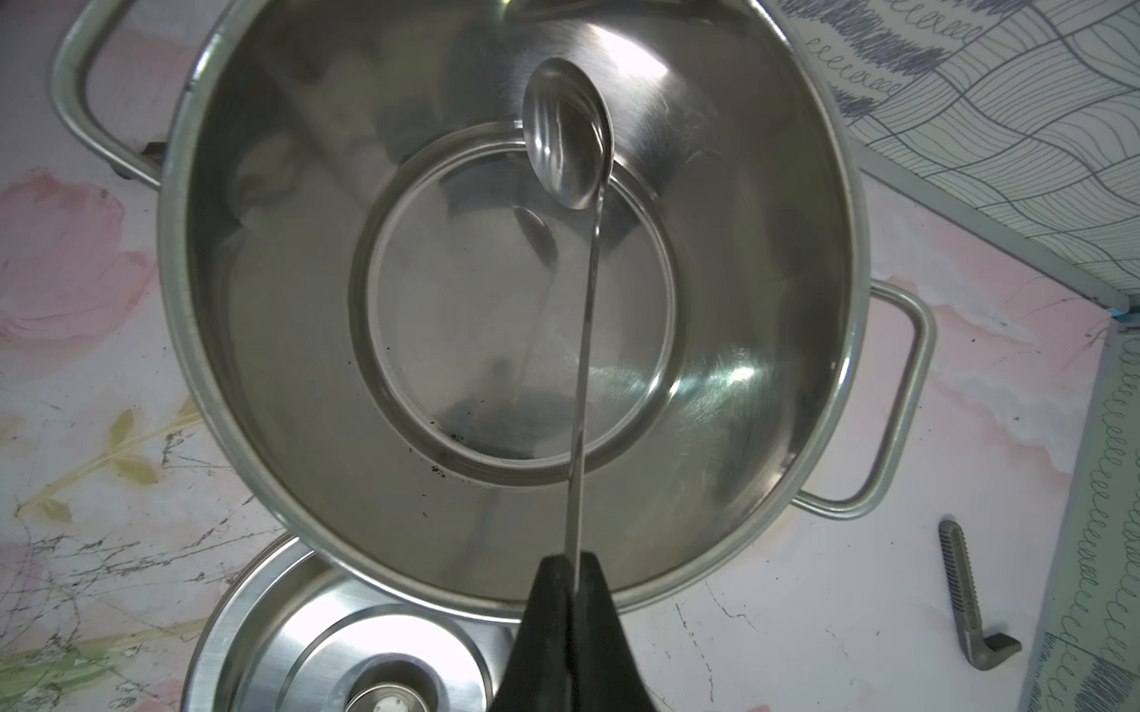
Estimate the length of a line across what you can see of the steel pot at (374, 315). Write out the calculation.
Physical span ≈ 28.4 cm
Edges: (167, 310), (926, 310)
Apparent span = 926 - 167 = 759 px
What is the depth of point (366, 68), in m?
0.19
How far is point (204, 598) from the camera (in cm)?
27.2
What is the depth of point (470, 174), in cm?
30.9
